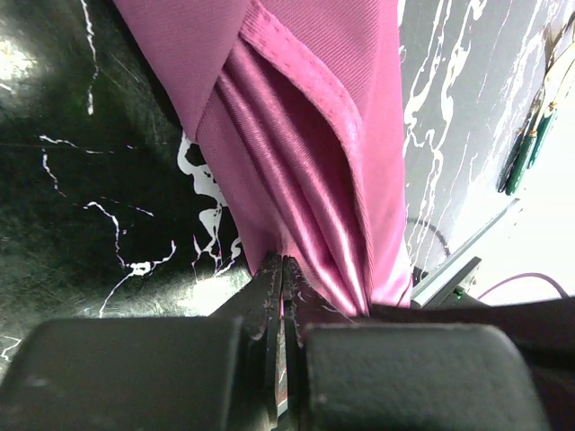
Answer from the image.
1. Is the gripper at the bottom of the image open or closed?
Its fingertips appear closed.
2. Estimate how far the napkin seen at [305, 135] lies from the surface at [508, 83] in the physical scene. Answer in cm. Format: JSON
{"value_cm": 25.7}
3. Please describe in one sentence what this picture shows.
A dark gripper is positioned at a folded maroon cloth lying on a black surface with white marble-like veining.
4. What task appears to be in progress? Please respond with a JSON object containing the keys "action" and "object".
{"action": "folding or handling", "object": "maroon cloth"}
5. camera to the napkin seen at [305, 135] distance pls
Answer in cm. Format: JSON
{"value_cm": 11.4}
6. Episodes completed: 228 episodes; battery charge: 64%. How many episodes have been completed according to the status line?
A total of 228 episodes have been completed.
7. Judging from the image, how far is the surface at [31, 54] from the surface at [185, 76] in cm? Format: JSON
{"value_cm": 3.2}
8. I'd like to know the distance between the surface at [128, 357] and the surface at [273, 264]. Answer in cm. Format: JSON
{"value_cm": 9.7}
